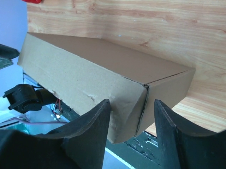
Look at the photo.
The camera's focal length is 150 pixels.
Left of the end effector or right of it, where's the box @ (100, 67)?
Left
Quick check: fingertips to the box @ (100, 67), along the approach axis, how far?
4.1 centimetres
